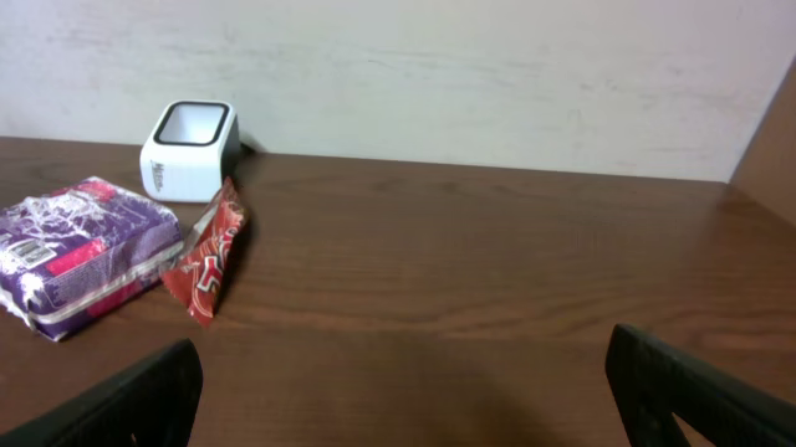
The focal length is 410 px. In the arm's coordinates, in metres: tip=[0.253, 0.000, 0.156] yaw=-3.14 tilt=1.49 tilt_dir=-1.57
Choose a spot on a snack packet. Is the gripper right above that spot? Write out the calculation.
Snack packet: pixel (192, 279)
Spot straight below the gripper: below the picture
Offset right in the picture: about -0.153 m
Offset up in the picture: about 0.187 m
Picture right, in the arm's axes = (cos(yaw), sin(yaw)) = (cos(-3.14), sin(-3.14)) = (-1.000, -0.002)
Picture up, in the arm's axes = (-sin(yaw), cos(yaw)) = (0.002, -1.000)
Move = offset right * picture right + offset up * picture up = -0.153 * (-1.000, -0.002) + 0.187 * (0.002, -1.000) = (0.153, -0.187) m
Target = tip + move = (0.253, 0.000) + (0.153, -0.187) = (0.406, -0.187) m
Length of the move = sqrt(0.153^2 + (-0.187)^2) = 0.242 m
Lined up (within 0.02 m)? 0.242 >= 0.02, so no
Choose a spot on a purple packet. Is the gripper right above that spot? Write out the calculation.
Purple packet: pixel (90, 237)
Spot straight below the gripper: below the picture
Offset right in the picture: about -0.227 m
Offset up in the picture: about 0.190 m
Picture right, in the arm's axes = (cos(yaw), sin(yaw)) = (cos(-3.14), sin(-3.14)) = (-1.000, -0.002)
Picture up, in the arm's axes = (-sin(yaw), cos(yaw)) = (0.002, -1.000)
Move = offset right * picture right + offset up * picture up = -0.227 * (-1.000, -0.002) + 0.190 * (0.002, -1.000) = (0.227, -0.190) m
Target = tip + move = (0.253, 0.000) + (0.227, -0.190) = (0.480, -0.190) m
Length of the move = sqrt(0.227^2 + (-0.190)^2) = 0.296 m
Lined up (within 0.02 m)? 0.296 >= 0.02, so no
